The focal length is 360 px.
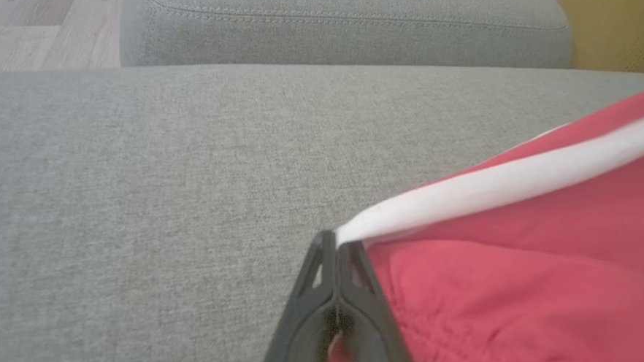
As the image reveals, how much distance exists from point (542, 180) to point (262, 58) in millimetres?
295

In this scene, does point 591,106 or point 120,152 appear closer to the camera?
point 120,152

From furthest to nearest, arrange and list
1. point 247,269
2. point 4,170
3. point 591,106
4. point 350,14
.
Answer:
point 350,14 > point 591,106 > point 4,170 > point 247,269

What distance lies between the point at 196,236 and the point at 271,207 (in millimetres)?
31

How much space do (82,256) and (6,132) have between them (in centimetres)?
8.9

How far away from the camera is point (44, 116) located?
17.6cm

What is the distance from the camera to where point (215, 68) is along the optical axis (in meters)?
0.223

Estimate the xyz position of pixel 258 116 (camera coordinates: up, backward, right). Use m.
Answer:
(0.034, -0.191, -0.033)

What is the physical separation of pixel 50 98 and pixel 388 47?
1.019 feet

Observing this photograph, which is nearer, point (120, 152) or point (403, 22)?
point (120, 152)

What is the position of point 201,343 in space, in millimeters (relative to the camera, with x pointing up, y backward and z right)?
(-50, -107, -37)

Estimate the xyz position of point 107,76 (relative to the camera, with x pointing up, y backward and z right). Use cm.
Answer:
(5.8, -20.6, -12.0)

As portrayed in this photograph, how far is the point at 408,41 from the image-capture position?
39.6 cm

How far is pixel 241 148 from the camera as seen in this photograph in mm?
170

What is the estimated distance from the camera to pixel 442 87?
232 millimetres

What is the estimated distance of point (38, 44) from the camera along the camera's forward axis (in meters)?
0.840

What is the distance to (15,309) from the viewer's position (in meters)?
0.110

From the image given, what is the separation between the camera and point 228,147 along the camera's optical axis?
17.0 centimetres

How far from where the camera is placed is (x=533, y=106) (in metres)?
0.226

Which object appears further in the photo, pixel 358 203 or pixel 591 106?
pixel 591 106

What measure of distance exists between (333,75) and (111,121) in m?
0.127

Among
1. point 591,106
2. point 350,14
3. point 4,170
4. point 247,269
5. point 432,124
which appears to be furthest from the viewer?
point 350,14

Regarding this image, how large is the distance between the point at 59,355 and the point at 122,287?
0.025 m
